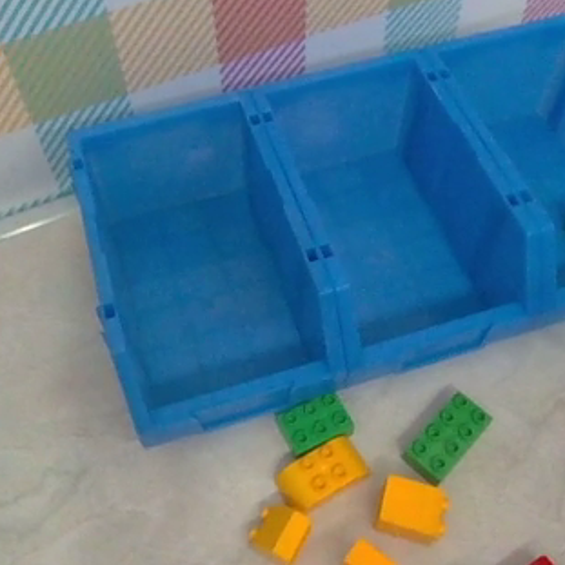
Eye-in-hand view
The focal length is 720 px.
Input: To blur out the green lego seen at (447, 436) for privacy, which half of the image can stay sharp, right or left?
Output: Left.
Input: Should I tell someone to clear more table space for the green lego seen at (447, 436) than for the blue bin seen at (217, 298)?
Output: No.
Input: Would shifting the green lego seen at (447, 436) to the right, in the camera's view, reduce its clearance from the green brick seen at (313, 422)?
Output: No.
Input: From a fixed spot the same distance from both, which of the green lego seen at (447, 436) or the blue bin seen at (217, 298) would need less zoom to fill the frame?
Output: The blue bin.
